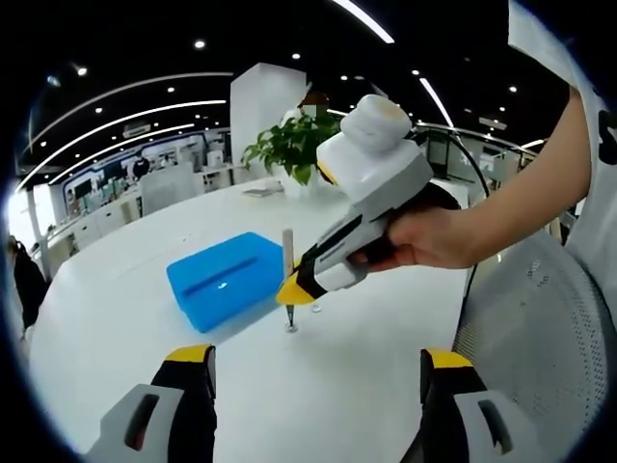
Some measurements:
**Question:** I'd like the distance from the camera to the spot at pixel (277, 105).
Options: 615.1 cm | 271.6 cm | 408.8 cm
**Answer:** 271.6 cm

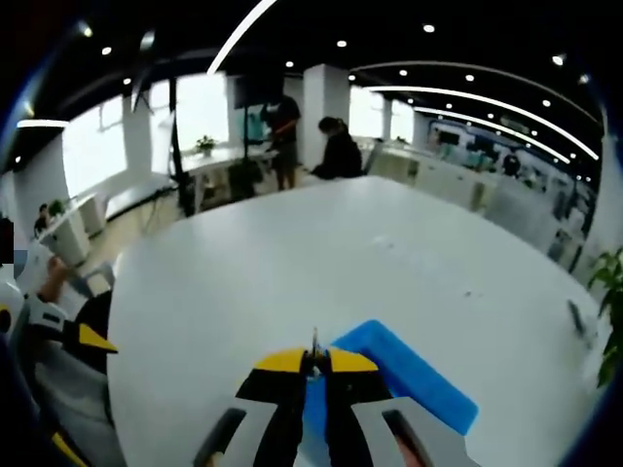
**Question:** I'd like the distance from the camera to the spot at pixel (435, 136).
Options: 338.6 cm | 232.4 cm
**Answer:** 338.6 cm

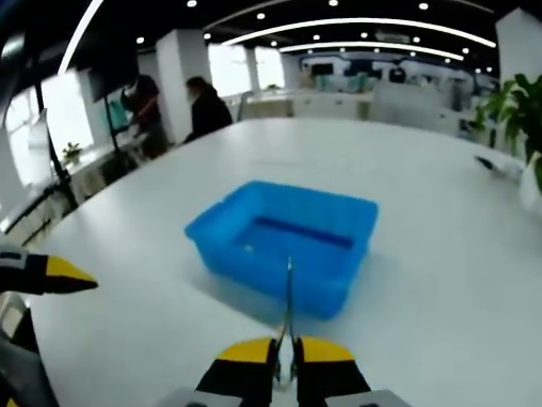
**Question:** I'd like the distance from the camera to the spot at pixel (225, 261).
Options: 8.9 cm | 5.8 cm | 20.7 cm | 13.5 cm
**Answer:** 20.7 cm

